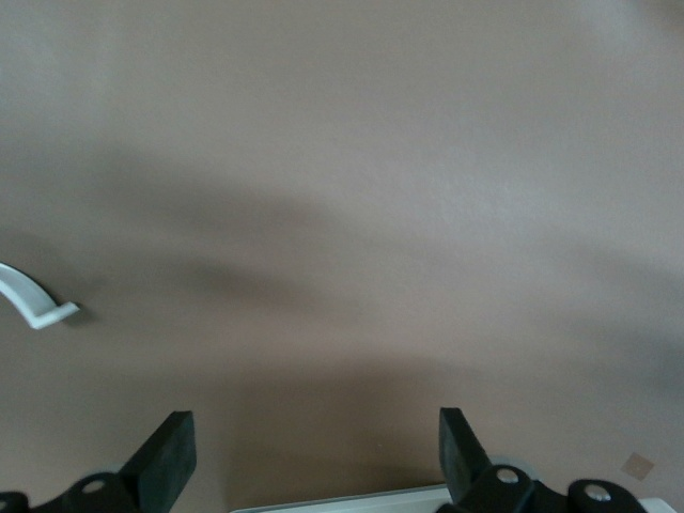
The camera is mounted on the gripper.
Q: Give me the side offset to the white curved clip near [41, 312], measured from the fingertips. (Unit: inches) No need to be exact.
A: left by 10 in
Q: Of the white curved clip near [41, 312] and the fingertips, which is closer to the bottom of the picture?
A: the fingertips
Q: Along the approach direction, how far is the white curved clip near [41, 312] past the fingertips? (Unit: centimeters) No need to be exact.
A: roughly 18 cm
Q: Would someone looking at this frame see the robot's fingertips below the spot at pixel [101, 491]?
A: no
